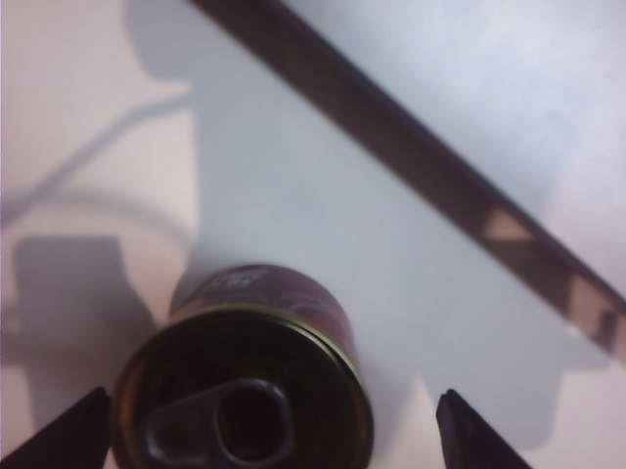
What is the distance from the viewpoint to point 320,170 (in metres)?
0.123

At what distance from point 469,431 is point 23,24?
14.5cm

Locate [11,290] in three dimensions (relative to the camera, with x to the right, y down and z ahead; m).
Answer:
(-0.090, 0.017, 0.130)

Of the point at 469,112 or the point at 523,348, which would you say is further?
the point at 523,348

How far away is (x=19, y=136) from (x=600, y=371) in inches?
7.05

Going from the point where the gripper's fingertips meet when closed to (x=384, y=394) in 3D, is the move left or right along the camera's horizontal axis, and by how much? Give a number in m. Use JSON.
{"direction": "right", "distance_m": 0.029}

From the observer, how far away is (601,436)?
0.445 ft

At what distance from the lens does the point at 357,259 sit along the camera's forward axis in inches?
5.00

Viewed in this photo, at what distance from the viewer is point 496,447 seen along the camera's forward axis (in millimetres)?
80

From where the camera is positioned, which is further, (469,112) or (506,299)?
(506,299)

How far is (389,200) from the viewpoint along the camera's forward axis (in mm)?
124

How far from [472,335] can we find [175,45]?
0.116 metres

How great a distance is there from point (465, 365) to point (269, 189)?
7.7 cm

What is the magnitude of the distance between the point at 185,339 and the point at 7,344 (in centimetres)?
7.7

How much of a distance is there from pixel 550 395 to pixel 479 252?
4.9 cm

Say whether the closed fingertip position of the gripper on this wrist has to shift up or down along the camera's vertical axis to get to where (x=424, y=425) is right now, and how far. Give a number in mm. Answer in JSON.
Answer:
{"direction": "down", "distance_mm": 21}

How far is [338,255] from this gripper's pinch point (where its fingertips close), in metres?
0.046

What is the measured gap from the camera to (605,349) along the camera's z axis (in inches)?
5.15

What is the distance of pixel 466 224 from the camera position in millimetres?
125

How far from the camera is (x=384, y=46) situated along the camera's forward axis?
98mm

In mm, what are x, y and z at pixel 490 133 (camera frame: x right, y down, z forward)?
(38, -22, 100)

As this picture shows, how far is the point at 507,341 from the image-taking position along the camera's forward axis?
0.131 metres

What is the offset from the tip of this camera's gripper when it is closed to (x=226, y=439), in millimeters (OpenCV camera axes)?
(-11, 7, 1)

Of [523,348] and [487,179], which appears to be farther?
[523,348]

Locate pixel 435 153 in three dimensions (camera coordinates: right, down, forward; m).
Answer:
(0.032, -0.022, 0.122)
